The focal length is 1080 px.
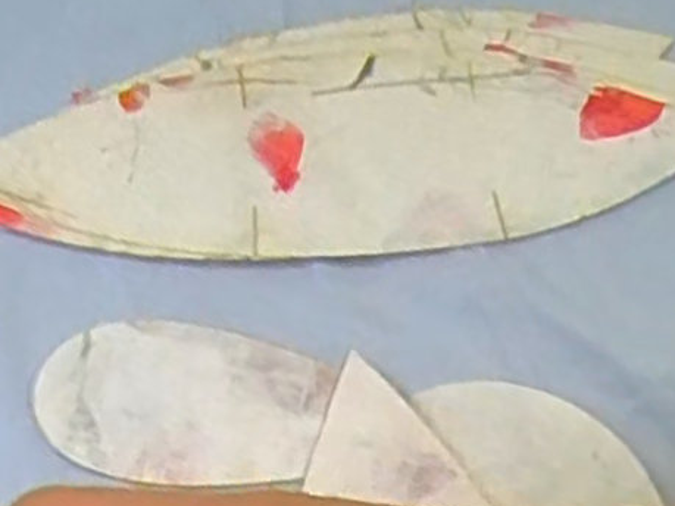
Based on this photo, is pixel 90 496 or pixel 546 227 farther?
pixel 546 227

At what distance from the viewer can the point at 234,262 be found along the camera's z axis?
14.52 inches

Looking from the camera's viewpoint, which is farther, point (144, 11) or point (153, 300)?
point (144, 11)

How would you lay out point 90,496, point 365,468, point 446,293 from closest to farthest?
point 90,496
point 365,468
point 446,293

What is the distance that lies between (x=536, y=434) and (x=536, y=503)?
0.070 feet

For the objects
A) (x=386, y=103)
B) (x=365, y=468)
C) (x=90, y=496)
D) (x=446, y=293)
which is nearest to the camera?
(x=90, y=496)

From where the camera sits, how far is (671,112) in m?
0.408

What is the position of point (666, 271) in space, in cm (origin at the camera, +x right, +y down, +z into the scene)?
(11.6, 0.6, 37.9)

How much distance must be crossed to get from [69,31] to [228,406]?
176 millimetres

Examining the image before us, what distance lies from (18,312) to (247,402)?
0.082 meters

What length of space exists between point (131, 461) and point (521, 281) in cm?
14.2

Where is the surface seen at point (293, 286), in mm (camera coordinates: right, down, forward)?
(-15, 11, 366)

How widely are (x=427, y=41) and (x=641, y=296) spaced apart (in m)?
0.130

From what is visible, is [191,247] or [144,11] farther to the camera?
[144,11]

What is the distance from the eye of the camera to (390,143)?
38.9 cm

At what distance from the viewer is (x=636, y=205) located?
1.274ft

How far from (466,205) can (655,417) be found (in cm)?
9.7

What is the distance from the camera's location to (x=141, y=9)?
441 millimetres

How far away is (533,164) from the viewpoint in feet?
1.284

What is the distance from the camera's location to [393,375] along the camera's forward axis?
35.1 centimetres

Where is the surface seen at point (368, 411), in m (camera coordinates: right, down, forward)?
(0.010, 0.050, 0.342)

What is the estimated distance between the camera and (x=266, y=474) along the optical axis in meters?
0.331

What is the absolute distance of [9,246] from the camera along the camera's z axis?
0.368 metres
